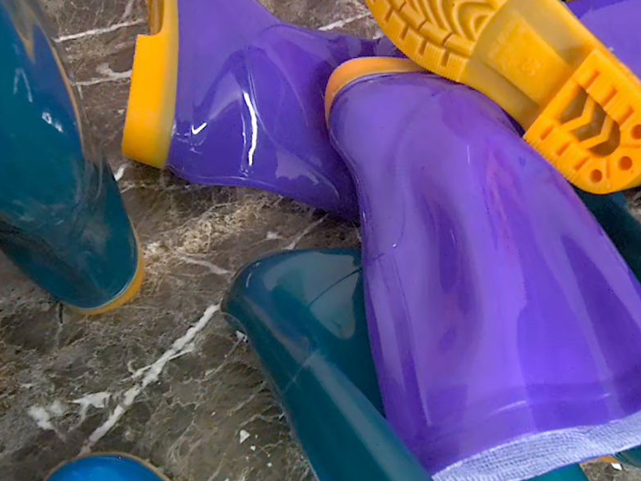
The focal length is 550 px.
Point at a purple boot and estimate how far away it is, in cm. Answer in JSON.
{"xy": [536, 372], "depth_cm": 25.4}
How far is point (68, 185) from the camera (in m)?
0.214
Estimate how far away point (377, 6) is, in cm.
37.5
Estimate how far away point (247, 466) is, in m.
0.346
